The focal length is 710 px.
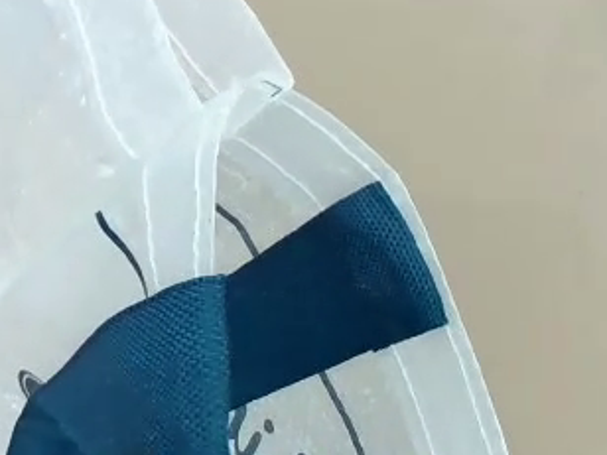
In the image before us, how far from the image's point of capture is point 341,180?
0.148m

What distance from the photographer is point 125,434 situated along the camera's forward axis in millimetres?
130

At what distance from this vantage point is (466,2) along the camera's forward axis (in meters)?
0.459

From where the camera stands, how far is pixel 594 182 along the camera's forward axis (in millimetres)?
487

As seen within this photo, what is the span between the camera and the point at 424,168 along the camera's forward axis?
1.430 feet

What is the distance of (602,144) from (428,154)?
152mm

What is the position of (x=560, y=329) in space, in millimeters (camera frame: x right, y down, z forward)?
(177, 65, 466)

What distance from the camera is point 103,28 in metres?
0.134

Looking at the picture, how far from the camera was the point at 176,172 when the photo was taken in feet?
0.398

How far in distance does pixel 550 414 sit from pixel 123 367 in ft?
1.323

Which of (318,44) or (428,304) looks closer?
(428,304)

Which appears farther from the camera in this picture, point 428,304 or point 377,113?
point 377,113

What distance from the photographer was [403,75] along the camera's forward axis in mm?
436

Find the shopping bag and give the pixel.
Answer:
(54, 107)

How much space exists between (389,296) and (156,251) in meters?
0.054

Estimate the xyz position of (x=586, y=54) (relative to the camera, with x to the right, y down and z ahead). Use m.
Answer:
(0.210, -0.131, 0.494)

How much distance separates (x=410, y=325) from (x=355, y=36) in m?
0.308

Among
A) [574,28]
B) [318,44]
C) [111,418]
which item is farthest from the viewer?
[574,28]
